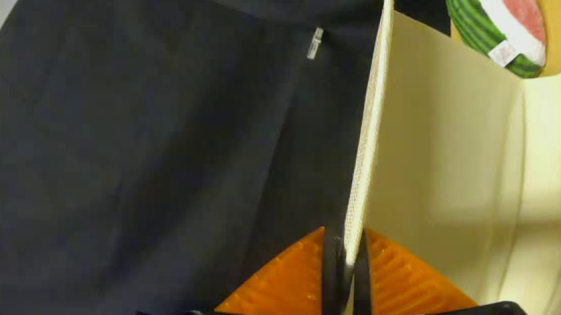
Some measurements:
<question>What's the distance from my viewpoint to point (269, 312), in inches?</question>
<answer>Approximately 3.6 inches.</answer>
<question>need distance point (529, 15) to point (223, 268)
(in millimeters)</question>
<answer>About 946 millimeters, straight-line.</answer>
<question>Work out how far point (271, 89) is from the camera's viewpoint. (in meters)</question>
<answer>Roughly 0.907 meters from the viewpoint.</answer>
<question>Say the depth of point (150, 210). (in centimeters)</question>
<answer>83.5 centimeters from the camera.</answer>
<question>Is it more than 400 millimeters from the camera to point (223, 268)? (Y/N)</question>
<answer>Y</answer>
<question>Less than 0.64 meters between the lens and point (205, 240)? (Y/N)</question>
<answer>N</answer>
